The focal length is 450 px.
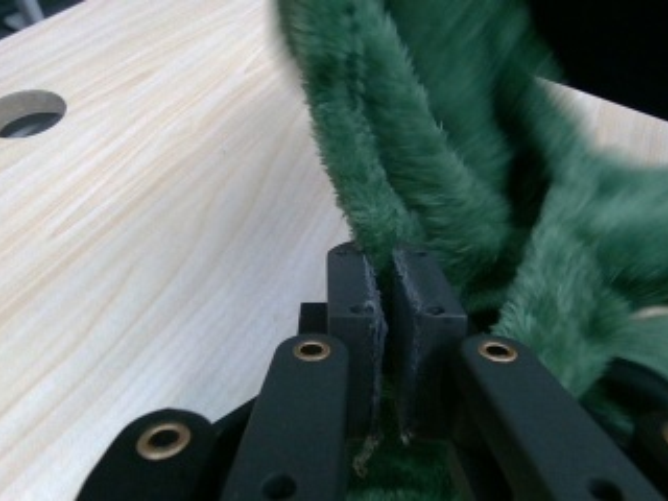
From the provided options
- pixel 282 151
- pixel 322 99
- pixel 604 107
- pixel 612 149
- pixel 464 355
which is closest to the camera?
pixel 464 355

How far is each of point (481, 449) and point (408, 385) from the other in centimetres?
1.7

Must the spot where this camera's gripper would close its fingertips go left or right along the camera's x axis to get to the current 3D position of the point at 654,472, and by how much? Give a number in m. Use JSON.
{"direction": "right", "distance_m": 0.028}

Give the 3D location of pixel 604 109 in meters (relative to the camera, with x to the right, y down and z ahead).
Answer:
(0.207, -0.108, 0.343)

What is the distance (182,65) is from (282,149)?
118 mm

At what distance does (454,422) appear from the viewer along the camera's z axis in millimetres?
75

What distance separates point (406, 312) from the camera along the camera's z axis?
0.086m

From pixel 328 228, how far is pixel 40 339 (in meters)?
0.147

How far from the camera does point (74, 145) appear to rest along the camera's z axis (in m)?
0.277

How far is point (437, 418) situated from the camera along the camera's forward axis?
81mm

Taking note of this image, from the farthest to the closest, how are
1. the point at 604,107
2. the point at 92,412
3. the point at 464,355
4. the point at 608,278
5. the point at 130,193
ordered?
1. the point at 604,107
2. the point at 130,193
3. the point at 92,412
4. the point at 608,278
5. the point at 464,355

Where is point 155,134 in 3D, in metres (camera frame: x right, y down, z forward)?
(-0.113, -0.073, 0.287)

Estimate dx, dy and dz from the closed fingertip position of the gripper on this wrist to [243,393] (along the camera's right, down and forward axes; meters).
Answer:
(-0.049, 0.054, 0.081)

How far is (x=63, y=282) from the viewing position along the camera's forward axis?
21.9 cm

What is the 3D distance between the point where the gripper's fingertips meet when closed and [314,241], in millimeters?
135

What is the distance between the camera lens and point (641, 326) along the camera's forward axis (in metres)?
0.186

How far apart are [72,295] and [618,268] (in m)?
0.227

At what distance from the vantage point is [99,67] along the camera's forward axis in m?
0.326

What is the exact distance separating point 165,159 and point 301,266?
0.113 metres

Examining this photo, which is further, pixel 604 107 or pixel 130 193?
pixel 604 107

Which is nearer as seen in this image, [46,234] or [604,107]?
[46,234]

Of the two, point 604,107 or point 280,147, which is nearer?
point 280,147

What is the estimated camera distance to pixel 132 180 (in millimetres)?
262

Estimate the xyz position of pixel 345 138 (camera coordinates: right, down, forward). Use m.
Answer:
(0.003, -0.027, 0.109)

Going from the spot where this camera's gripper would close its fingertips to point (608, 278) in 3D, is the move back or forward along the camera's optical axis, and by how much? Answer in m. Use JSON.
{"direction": "forward", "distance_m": 0.030}

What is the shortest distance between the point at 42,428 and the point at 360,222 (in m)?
0.162

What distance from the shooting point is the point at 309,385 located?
0.062m
